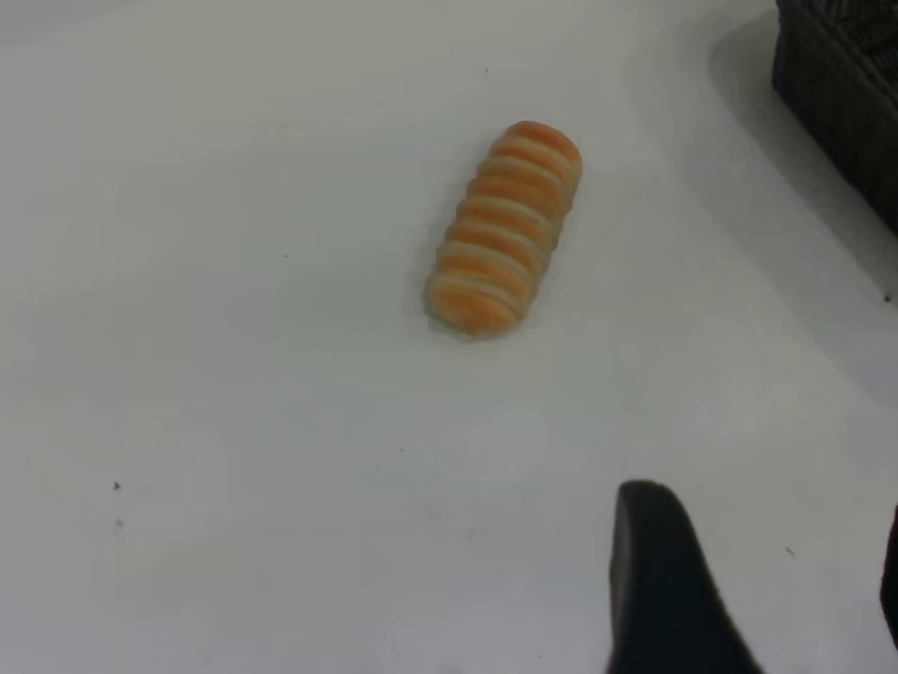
width across the bread: 6 cm
basket (x, y): <842, 84>
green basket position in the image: Green basket not visible
